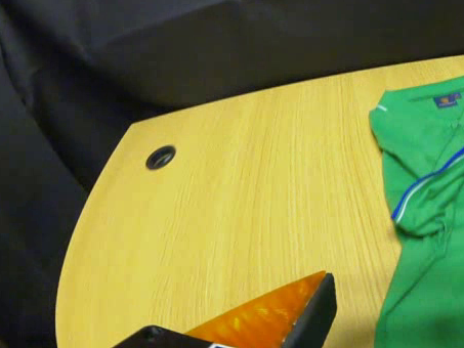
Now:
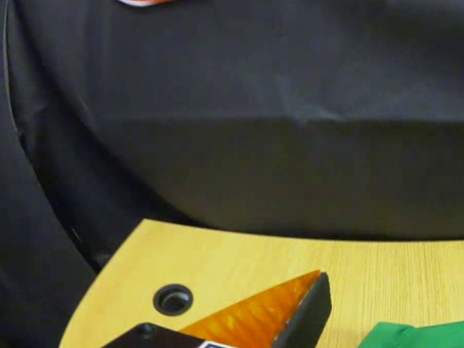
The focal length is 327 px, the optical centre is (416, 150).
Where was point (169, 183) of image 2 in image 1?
[149, 80]
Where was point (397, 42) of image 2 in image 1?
out of view
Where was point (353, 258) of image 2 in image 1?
[289, 102]
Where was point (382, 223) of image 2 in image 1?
[305, 65]
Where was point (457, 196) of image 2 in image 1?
[352, 33]
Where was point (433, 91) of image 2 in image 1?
out of view
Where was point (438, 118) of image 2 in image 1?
out of view
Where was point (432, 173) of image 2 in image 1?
[330, 19]
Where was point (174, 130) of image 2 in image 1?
[153, 35]
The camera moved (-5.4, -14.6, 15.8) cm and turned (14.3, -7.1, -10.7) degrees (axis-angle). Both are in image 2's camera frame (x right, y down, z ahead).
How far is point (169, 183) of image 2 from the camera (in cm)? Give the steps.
In image 1: (149, 80)
Lens distortion: too large to triangulate
Depth ≈ 32.9 cm
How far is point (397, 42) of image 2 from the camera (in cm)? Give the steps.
In image 1: out of view, so can't triangulate
Depth ≈ 27.2 cm
